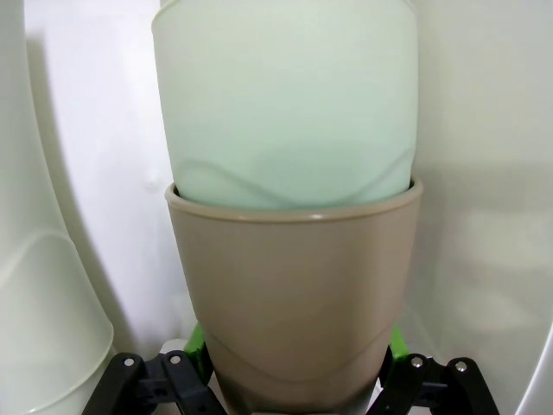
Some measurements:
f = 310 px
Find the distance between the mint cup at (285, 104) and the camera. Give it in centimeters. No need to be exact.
6 centimeters

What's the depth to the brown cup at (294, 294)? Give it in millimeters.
67 millimeters

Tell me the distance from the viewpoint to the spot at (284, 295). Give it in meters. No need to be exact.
0.07 meters

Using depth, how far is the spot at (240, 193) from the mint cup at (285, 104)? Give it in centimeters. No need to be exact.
2 centimeters

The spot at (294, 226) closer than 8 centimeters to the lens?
Yes

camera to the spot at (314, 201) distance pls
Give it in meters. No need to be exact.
0.06 meters

